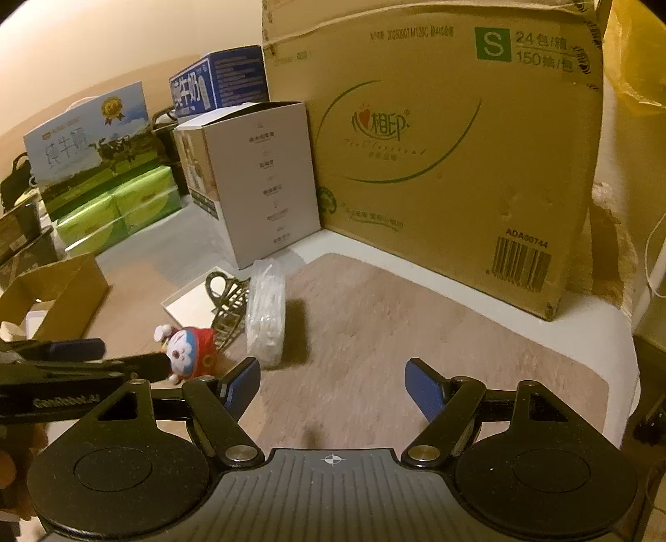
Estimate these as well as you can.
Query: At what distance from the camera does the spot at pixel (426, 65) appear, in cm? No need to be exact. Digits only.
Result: 20
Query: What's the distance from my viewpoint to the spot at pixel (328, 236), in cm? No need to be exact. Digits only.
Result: 41
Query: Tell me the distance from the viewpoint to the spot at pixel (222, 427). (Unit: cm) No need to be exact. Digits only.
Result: 7
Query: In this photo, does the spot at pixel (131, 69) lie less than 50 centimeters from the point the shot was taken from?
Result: No
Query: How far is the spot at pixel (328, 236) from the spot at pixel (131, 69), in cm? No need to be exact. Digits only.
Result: 170
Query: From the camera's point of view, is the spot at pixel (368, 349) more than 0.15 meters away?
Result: Yes
